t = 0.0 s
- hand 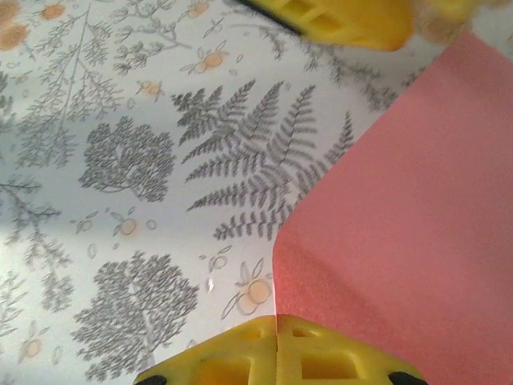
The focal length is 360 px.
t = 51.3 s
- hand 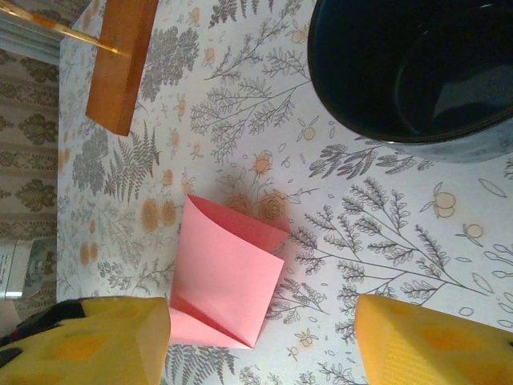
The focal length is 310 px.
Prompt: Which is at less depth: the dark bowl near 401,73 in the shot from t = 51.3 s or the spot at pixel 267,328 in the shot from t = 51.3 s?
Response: the dark bowl near 401,73 in the shot from t = 51.3 s

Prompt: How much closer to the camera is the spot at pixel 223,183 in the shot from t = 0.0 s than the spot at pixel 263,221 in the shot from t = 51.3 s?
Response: 57 millimetres

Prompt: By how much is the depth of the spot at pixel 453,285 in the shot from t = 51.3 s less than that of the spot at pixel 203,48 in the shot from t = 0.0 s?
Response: 85 millimetres

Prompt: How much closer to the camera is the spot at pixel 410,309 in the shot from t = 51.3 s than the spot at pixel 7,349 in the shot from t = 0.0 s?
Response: 102 millimetres

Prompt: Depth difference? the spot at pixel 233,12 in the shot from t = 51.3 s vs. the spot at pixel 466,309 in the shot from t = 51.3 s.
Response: roughly 128 millimetres

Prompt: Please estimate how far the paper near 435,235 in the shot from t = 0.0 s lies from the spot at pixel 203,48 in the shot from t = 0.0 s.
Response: roughly 190 millimetres

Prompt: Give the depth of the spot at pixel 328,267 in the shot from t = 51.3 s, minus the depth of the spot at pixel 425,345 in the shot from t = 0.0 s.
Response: 77 millimetres

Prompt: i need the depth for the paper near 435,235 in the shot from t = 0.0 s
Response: roughly 151 millimetres

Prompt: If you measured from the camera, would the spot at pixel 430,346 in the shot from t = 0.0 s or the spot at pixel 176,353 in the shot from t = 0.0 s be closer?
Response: the spot at pixel 430,346 in the shot from t = 0.0 s

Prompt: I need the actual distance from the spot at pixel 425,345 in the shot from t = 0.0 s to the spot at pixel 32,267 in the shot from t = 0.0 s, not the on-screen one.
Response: roughly 199 millimetres

